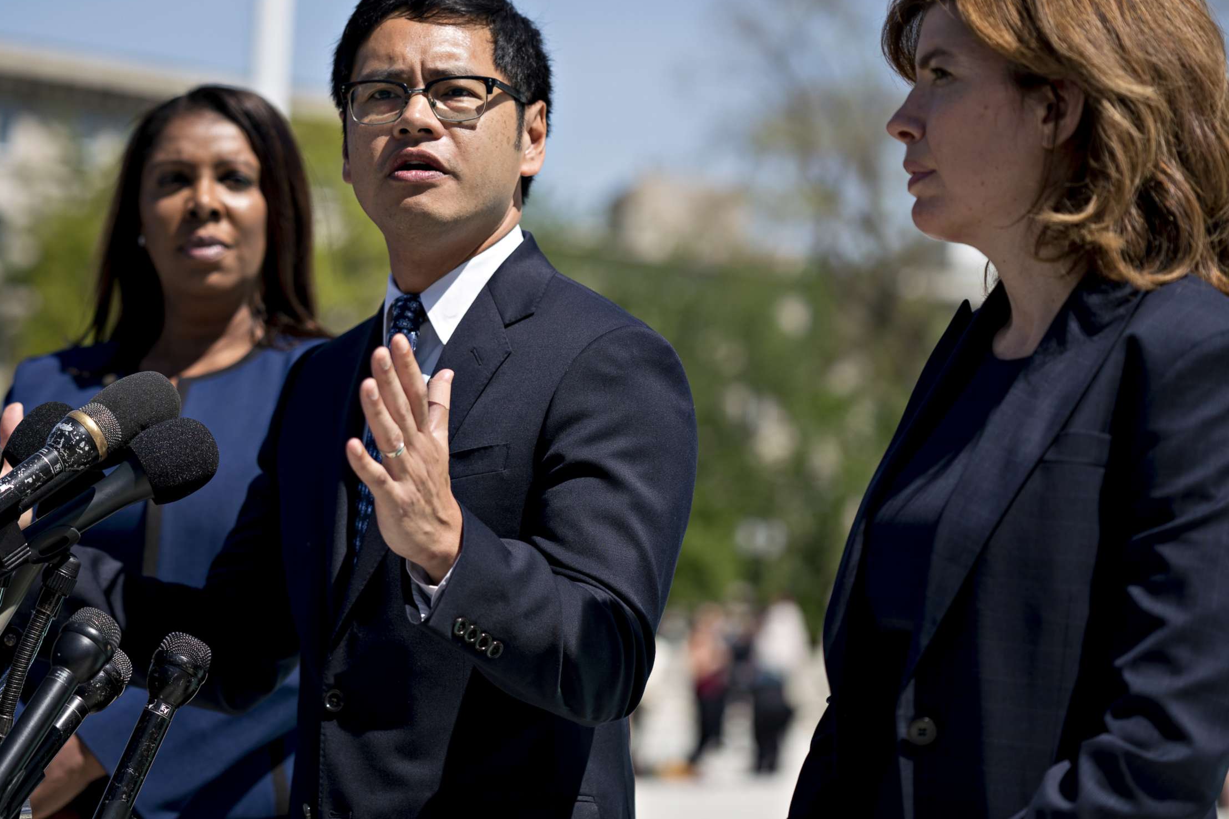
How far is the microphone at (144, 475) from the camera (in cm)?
245.1
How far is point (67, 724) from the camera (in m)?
2.27
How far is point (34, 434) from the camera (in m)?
2.60
